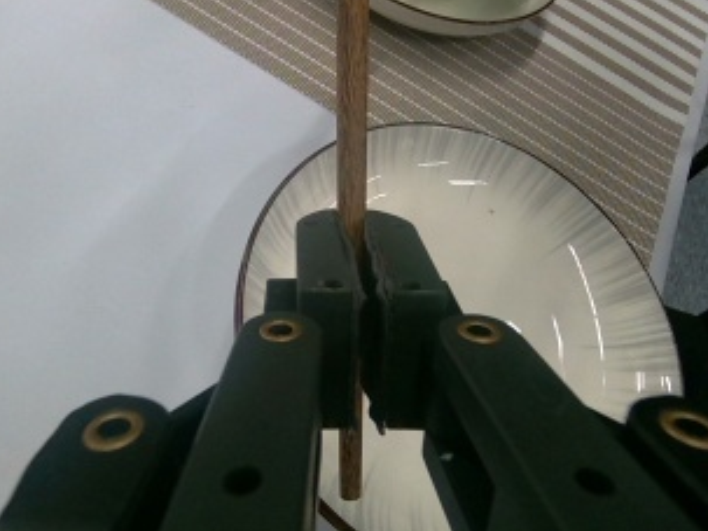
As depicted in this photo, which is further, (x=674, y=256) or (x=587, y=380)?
(x=674, y=256)

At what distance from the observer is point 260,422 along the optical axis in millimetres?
59

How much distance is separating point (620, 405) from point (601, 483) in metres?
0.190

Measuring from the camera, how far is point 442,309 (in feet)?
0.280

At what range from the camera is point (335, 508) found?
156 millimetres

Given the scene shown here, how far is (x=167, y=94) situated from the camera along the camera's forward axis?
0.808 ft

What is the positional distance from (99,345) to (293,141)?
133 mm

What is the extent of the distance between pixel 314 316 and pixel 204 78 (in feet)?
0.701

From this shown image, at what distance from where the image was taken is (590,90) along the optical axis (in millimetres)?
337

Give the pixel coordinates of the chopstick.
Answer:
[351, 99]

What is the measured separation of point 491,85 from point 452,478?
0.284 meters

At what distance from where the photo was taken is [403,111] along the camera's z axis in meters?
0.284

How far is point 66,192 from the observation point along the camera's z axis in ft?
0.694

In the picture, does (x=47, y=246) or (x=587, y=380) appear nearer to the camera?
(x=47, y=246)

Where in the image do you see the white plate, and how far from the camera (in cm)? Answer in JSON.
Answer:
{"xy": [524, 251], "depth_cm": 24.8}

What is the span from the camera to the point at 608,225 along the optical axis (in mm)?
239

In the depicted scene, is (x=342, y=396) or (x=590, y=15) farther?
(x=590, y=15)

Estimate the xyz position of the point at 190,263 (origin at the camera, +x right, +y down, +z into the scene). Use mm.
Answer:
(-71, -1, 215)

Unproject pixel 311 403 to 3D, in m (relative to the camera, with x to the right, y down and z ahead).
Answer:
(-0.005, 0.017, 0.063)
